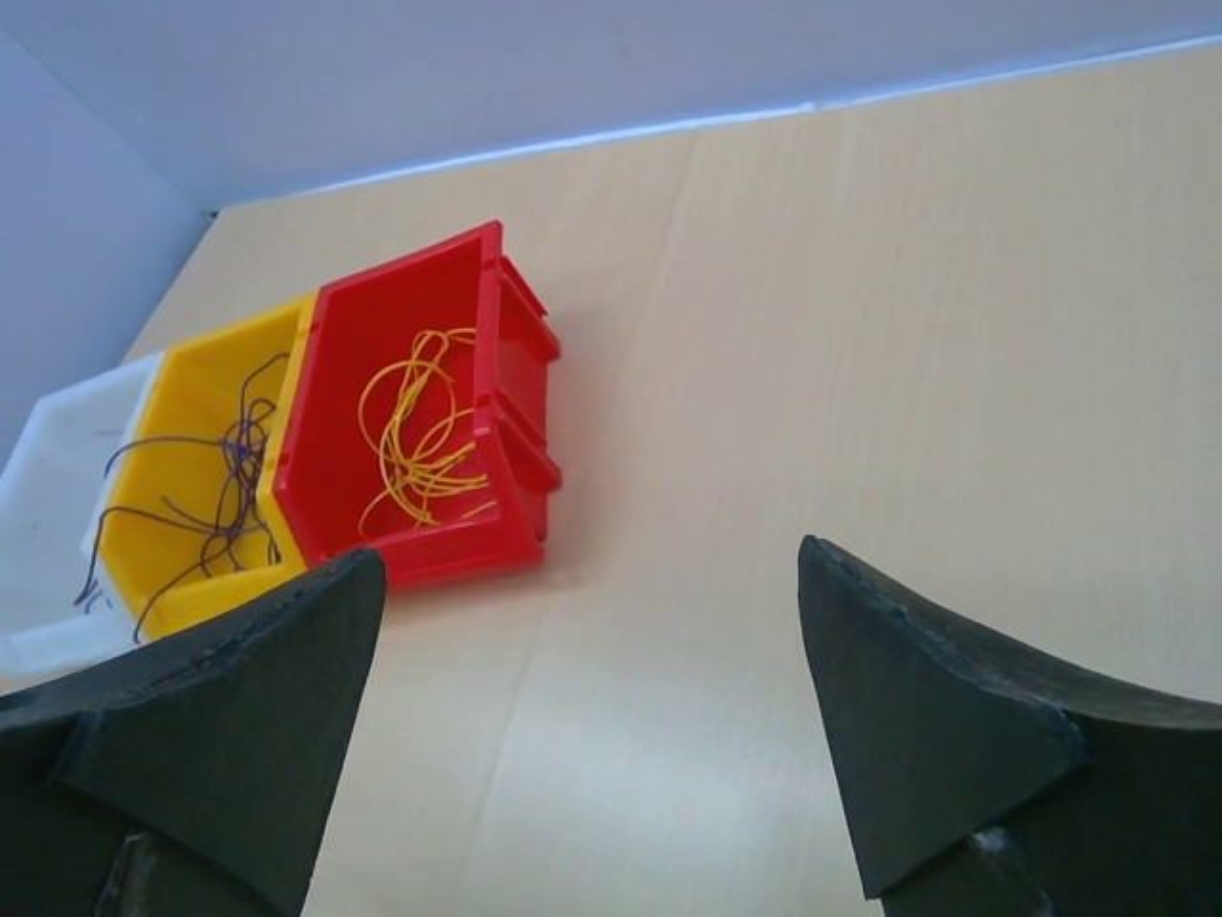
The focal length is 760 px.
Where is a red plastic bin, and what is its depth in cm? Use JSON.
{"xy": [455, 285], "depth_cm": 42.4}
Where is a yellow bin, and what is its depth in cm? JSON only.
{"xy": [193, 400], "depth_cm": 47.1}
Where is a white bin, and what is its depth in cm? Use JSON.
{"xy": [52, 488], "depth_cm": 49.3}
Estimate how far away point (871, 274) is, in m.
0.387
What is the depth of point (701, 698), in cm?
31.2
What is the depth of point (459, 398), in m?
0.449
